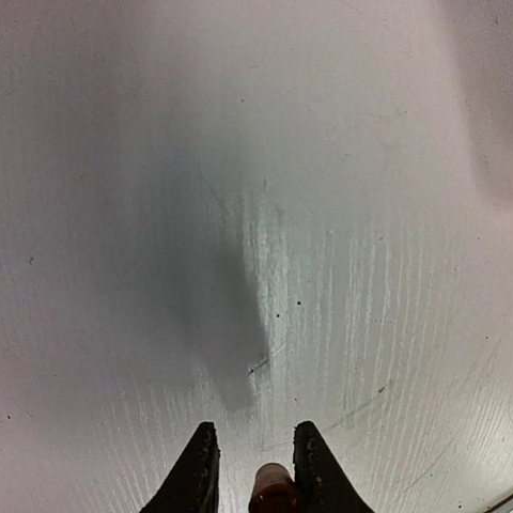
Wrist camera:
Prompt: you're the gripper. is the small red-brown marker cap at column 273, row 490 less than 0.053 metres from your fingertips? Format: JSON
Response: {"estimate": true}

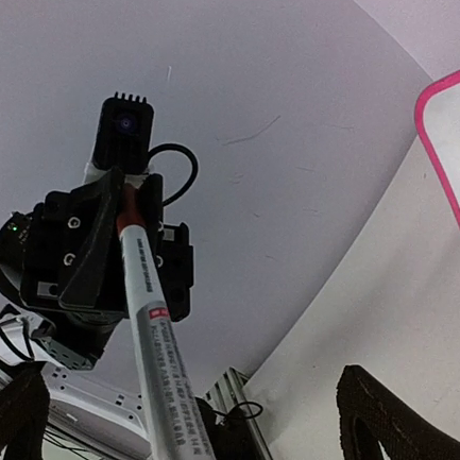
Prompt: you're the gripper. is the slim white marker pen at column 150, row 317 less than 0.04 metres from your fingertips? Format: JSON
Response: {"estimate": true}

